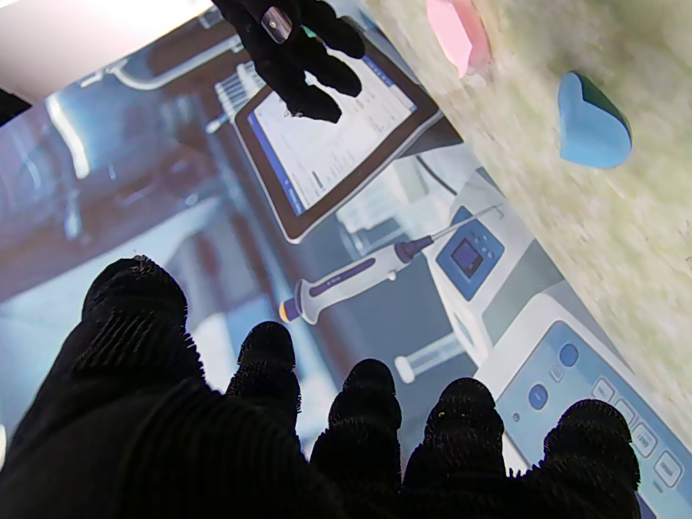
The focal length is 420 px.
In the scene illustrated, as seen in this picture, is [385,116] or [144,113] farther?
[144,113]

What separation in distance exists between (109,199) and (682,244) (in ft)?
3.177

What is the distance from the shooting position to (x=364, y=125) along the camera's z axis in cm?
80.3

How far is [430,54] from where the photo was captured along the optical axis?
0.585 meters

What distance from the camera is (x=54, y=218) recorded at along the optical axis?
2.995 feet

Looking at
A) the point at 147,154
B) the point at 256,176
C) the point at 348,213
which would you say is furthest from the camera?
the point at 147,154

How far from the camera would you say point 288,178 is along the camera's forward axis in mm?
807

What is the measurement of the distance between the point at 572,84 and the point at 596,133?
39 mm

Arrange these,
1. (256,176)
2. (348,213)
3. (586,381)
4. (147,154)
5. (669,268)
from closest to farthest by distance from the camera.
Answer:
(669,268)
(586,381)
(348,213)
(256,176)
(147,154)

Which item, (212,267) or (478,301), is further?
(212,267)

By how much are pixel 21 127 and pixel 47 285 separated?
1.557ft

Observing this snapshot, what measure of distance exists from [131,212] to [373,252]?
1.735 feet

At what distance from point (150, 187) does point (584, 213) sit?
812 millimetres

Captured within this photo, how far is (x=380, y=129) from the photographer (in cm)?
78.9

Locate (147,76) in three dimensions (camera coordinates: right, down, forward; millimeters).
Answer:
(-477, -440, 1003)

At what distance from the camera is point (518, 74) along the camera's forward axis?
1.209ft

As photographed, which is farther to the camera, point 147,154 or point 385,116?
point 147,154

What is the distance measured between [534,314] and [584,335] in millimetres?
68

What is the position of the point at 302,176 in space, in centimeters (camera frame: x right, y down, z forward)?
(-8.2, -15.9, 80.0)

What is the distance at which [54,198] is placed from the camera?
3.073ft

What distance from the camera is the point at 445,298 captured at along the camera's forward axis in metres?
0.640

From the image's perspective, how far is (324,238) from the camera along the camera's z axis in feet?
2.414

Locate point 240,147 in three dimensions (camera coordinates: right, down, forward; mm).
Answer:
(-219, -233, 867)
